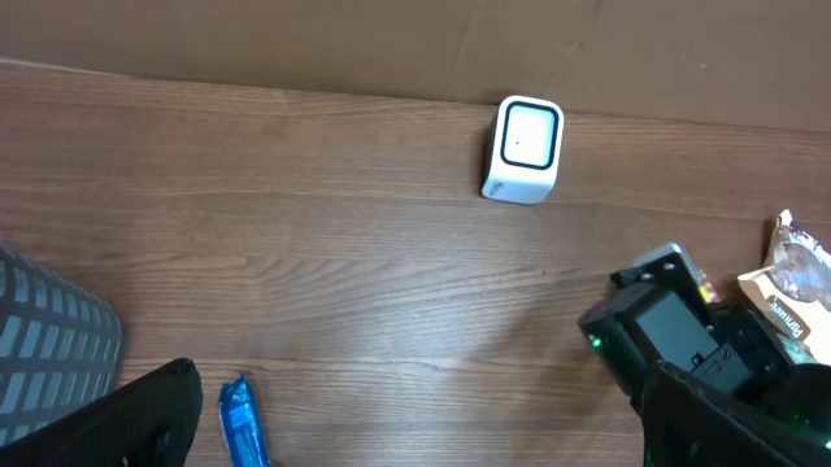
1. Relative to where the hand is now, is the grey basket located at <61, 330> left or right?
left
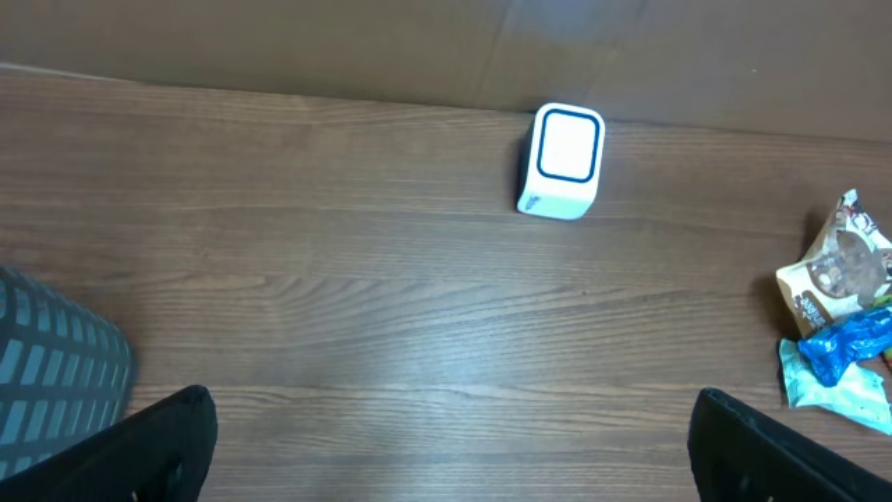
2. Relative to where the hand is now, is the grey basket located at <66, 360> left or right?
left
